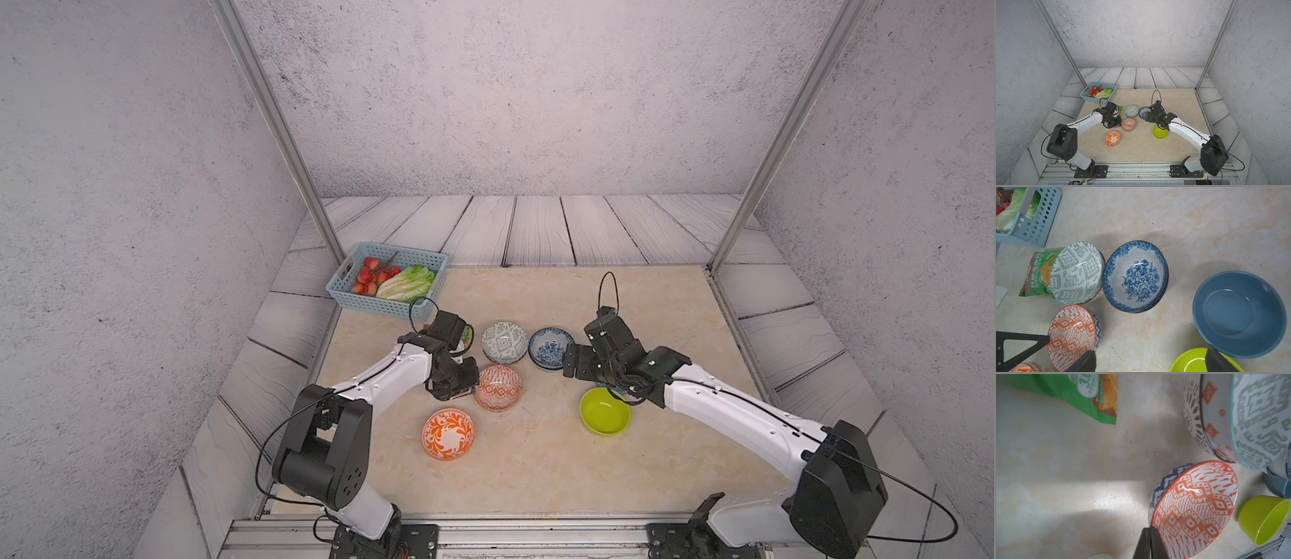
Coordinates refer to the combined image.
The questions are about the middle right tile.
The picture puts the green snack bag @ (1035,274) at a depth of 314 millimeters.
Given the diamond bowl @ (1071,336) and the lime-green bowl @ (1191,368), the farther one from the lens is the diamond bowl.
The picture puts the plain blue bowl @ (1239,313) at a depth of 190 millimeters.
Along the camera's viewing axis, pixel (1145,212) is 302 millimeters out.
A straight line from the diamond bowl @ (1071,336) to the green snack bag @ (1035,274) would be 185 millimeters long.
